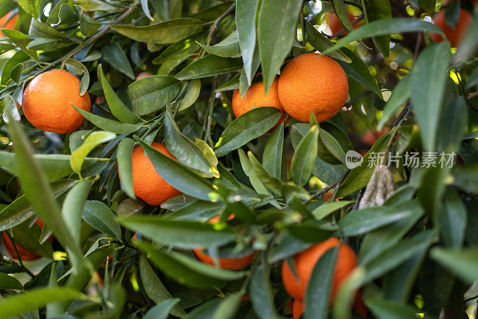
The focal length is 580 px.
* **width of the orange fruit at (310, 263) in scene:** 6.2 cm
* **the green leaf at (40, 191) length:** 11.5 cm
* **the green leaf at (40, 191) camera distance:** 42.0 cm
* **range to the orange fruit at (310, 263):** 46.8 cm
